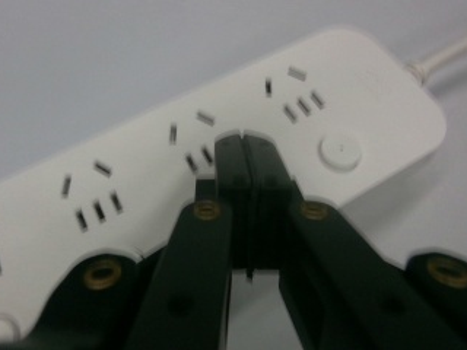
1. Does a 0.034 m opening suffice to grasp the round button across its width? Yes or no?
Yes.
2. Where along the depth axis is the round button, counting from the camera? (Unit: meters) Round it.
Roughly 0.11 m.
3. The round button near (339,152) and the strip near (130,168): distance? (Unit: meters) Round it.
Roughly 0.08 m.
